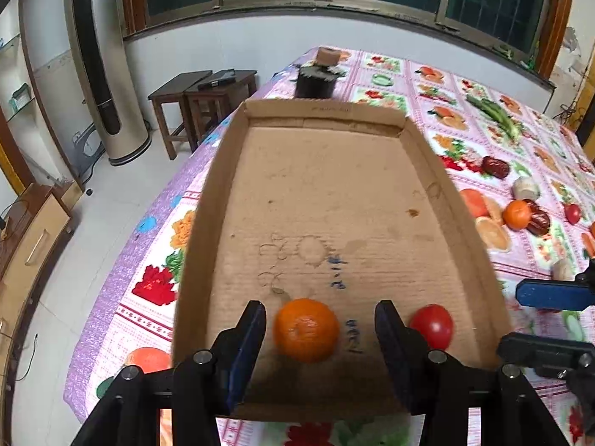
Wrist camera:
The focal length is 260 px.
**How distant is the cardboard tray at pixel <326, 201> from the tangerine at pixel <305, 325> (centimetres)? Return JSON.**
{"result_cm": 12.4}

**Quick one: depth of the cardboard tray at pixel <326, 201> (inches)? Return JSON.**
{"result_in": 8.9}

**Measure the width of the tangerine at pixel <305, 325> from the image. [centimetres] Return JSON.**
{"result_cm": 3.5}

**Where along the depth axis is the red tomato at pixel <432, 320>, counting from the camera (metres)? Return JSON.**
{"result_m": 0.143}

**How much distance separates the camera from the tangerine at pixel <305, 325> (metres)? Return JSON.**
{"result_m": 0.132}

